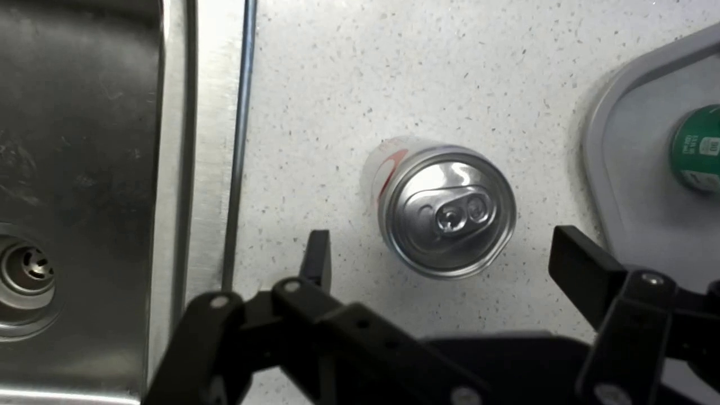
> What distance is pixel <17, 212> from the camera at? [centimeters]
Roughly 37.5 cm from the viewpoint.
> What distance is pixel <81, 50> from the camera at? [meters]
It's 0.350 m away.
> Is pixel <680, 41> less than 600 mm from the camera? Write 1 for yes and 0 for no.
1
